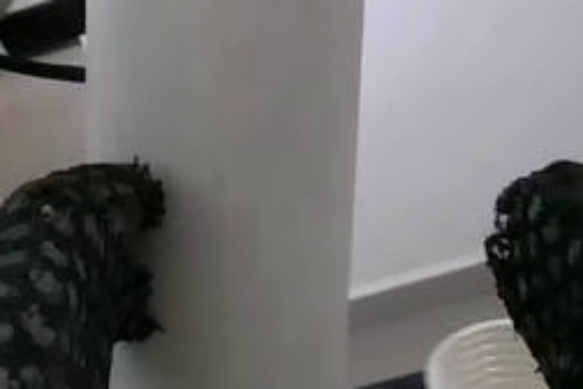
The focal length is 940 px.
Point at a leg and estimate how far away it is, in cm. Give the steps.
Location: (237, 172)
Edge pixels: (89, 144), (355, 151)
Span in the image = √((355 - 89)² + (151 - 144)²) = 266 px
Physical span ≈ 3.3 cm
Distance = focal length · physical span / span in the image = 940 · 3.3 / 266 = 11.7 cm
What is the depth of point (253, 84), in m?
0.11
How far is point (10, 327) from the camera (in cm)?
6.9
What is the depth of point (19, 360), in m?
0.07
